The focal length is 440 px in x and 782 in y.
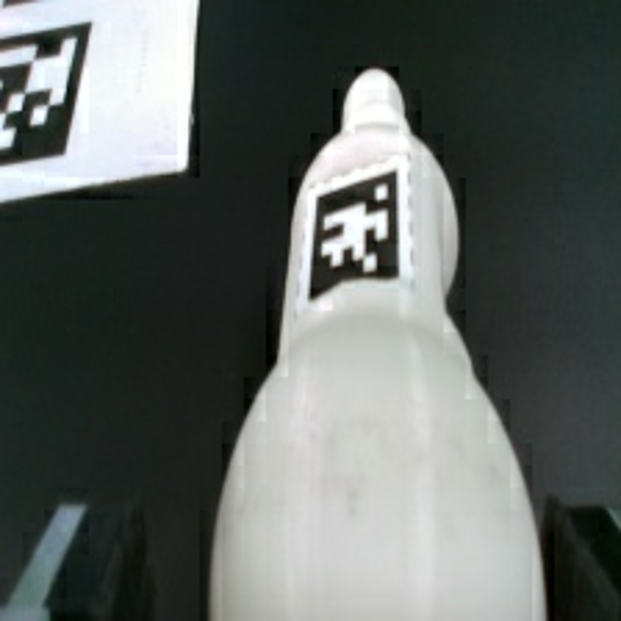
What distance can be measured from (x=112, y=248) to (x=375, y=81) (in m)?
0.100

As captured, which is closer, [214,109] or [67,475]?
[67,475]

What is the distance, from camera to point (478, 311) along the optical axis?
14.2 cm

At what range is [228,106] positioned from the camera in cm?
18.2

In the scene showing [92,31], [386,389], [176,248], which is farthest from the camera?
[92,31]

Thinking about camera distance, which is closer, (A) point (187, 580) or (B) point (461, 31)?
(A) point (187, 580)

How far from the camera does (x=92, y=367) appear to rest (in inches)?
5.67

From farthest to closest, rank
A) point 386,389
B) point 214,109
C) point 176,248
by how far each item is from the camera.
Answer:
point 214,109 → point 176,248 → point 386,389

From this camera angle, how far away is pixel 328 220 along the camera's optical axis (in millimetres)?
103

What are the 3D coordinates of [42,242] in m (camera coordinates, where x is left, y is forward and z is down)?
(0.101, 0.164, -0.013)

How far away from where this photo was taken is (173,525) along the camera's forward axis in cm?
12.4

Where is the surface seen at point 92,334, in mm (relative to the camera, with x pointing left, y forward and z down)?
(75, 148, 5)

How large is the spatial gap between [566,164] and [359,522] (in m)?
0.139

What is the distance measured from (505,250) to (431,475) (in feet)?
0.335

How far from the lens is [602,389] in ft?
0.427

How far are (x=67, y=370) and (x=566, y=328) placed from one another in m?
0.160

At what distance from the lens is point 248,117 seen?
17.9 cm

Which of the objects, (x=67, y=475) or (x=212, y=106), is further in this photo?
(x=212, y=106)

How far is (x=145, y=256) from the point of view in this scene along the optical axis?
6.23 inches

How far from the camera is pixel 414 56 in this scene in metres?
0.185

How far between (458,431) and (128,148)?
155mm

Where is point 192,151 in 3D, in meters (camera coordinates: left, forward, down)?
(0.049, 0.175, -0.035)

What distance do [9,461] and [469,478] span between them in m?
0.137
